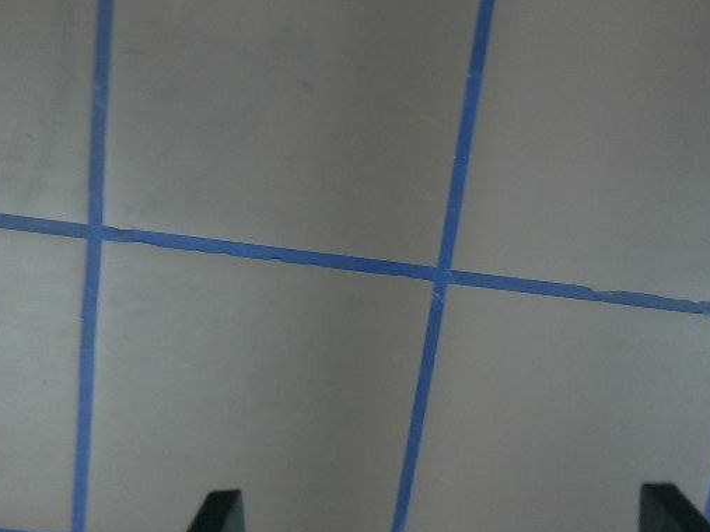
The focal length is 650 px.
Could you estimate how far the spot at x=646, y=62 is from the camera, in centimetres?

42.0 centimetres.

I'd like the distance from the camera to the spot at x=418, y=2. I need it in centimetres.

41.4 centimetres.

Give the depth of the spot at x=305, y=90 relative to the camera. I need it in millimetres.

427 millimetres.

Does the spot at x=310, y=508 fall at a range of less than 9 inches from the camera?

No.

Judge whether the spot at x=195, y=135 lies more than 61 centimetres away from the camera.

No.

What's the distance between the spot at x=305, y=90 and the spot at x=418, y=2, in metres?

0.091 metres.

